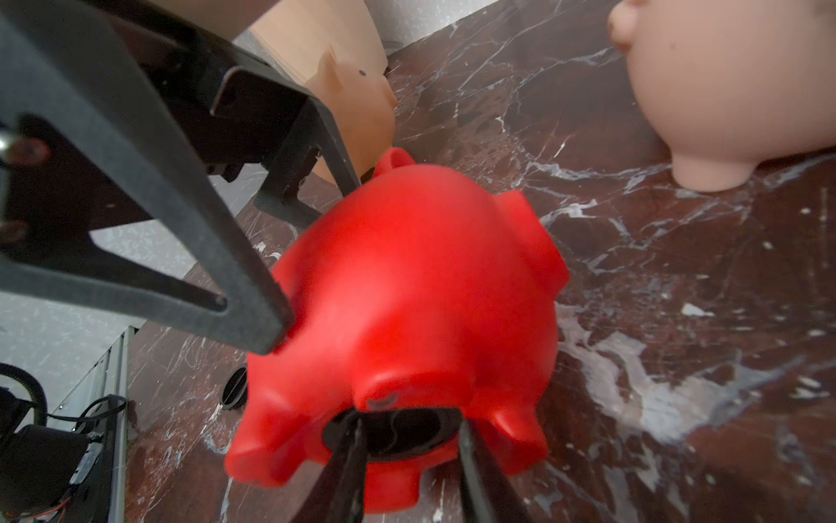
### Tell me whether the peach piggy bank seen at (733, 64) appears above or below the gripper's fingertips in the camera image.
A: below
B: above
B

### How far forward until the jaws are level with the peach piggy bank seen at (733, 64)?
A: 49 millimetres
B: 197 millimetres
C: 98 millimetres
A

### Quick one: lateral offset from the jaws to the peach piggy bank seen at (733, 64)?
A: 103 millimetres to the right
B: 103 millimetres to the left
A

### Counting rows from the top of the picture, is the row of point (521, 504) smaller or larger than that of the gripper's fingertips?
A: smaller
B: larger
B

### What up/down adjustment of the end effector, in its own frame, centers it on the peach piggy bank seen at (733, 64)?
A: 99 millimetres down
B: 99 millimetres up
B

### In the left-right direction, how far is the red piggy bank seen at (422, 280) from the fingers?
3 millimetres to the right.

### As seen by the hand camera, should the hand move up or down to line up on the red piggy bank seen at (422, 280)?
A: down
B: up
B

